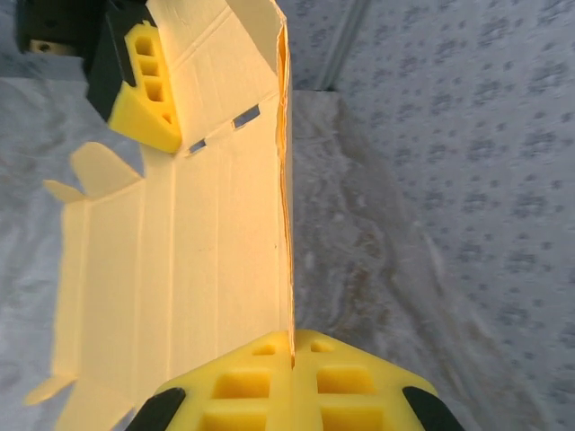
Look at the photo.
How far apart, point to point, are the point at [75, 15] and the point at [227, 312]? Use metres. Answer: Estimated: 0.173 meters.
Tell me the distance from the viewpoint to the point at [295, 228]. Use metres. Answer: It's roughly 0.569 meters from the lens.
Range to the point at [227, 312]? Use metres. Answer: Looks like 0.154 meters.
